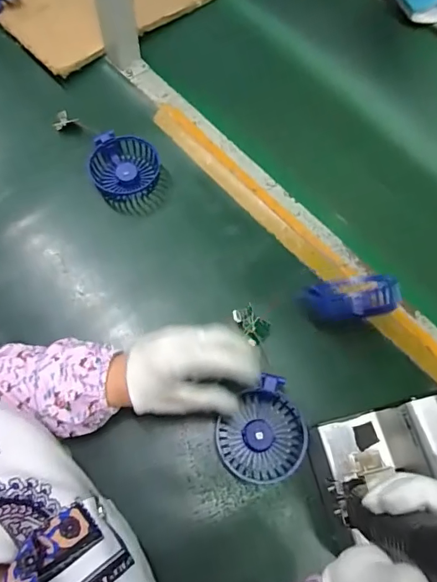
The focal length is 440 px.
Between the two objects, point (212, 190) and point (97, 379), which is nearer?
point (97, 379)

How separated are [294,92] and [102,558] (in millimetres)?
628

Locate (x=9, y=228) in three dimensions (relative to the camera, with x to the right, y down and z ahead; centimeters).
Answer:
(-26.9, -8.0, 55.7)

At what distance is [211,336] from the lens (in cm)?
39.4

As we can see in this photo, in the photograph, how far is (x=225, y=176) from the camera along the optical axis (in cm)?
58.3

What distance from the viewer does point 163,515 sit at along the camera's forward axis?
437 mm

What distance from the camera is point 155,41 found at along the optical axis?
67.7 centimetres

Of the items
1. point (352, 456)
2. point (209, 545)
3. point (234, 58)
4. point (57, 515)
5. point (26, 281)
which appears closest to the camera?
point (57, 515)

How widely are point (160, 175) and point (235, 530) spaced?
421 millimetres

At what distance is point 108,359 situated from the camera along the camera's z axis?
0.43 metres

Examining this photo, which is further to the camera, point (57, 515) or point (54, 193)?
point (54, 193)

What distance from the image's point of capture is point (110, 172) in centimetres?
56.5

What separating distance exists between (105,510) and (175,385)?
0.11 metres

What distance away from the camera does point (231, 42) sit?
2.224 feet

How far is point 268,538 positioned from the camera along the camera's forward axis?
43.3 centimetres

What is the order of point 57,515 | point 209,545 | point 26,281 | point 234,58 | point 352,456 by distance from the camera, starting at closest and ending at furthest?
point 57,515 < point 352,456 < point 209,545 < point 26,281 < point 234,58

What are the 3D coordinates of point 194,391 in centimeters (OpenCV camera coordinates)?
(-2.2, 8.9, 39.1)

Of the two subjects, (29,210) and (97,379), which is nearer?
(97,379)

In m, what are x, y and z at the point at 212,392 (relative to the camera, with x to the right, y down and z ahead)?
(-0.006, 0.090, 0.393)

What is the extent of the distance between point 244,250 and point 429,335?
0.23m

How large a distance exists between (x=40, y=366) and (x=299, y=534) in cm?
29.7

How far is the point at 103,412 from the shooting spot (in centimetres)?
42.1

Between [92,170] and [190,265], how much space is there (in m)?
0.18
